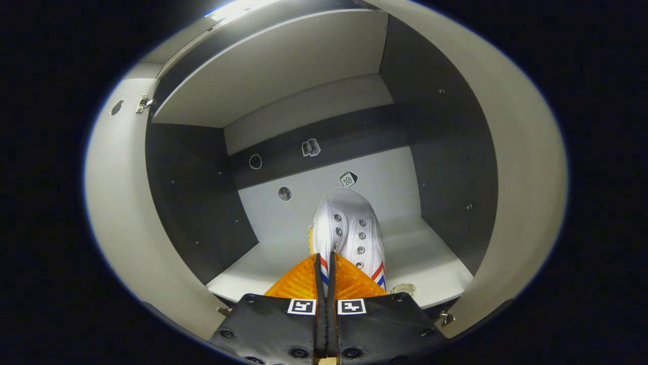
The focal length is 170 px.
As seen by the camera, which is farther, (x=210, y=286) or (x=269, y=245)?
(x=269, y=245)

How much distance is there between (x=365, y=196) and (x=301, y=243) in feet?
0.741

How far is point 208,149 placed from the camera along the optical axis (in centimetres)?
33.9

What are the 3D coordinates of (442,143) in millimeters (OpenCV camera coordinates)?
(165, -70, 178)

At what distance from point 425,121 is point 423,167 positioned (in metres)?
0.119

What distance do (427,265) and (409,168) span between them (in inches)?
9.68

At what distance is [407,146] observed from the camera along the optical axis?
331 mm

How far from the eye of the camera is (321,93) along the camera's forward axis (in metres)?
0.329

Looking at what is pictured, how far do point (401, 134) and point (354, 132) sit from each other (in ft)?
0.360

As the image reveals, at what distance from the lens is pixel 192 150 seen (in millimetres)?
286

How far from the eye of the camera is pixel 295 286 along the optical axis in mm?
85

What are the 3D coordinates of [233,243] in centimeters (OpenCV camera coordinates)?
(-24.0, 16.8, 35.2)

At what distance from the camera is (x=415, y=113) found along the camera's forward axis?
0.227 meters

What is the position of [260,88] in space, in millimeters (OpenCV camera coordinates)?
(-141, -241, 270)

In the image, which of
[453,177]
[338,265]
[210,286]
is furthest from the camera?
[210,286]

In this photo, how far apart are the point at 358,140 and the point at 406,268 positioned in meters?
0.309

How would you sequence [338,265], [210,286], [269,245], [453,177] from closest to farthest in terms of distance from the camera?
[338,265] → [453,177] → [210,286] → [269,245]

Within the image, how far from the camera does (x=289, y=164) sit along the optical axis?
1.252 ft

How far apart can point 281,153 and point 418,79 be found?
341 mm

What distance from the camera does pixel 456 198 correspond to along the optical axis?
0.174 m

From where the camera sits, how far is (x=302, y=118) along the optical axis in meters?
0.351

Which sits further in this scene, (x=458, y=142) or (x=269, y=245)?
(x=269, y=245)

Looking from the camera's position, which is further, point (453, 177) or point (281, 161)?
point (281, 161)
